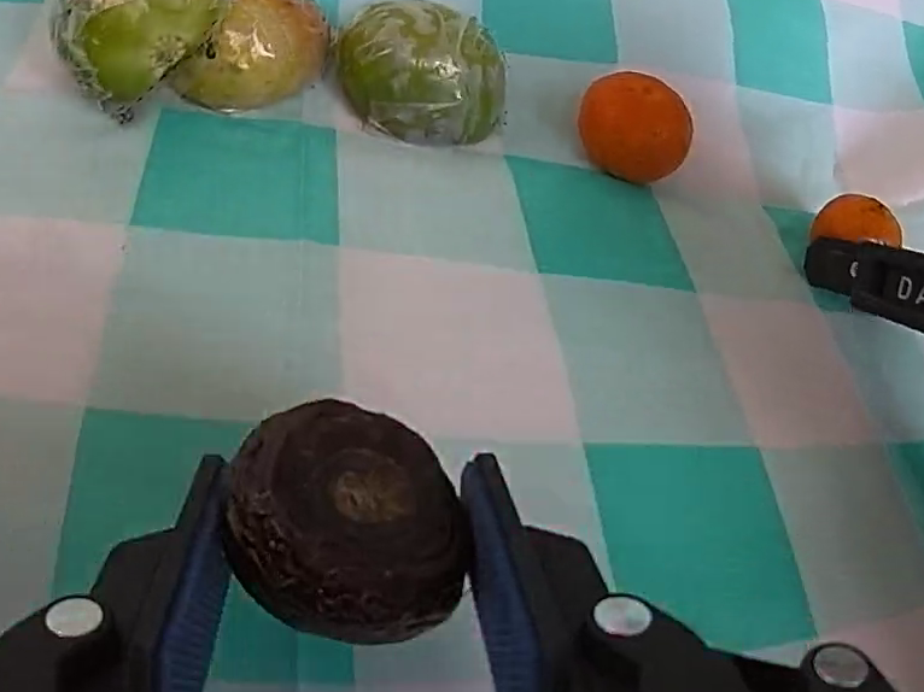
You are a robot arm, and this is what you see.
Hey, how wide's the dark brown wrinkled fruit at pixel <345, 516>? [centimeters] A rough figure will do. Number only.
4
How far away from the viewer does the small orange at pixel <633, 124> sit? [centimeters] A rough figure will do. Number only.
24
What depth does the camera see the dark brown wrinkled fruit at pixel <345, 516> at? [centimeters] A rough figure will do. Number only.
10
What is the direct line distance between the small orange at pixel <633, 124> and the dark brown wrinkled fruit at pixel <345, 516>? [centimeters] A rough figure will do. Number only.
19
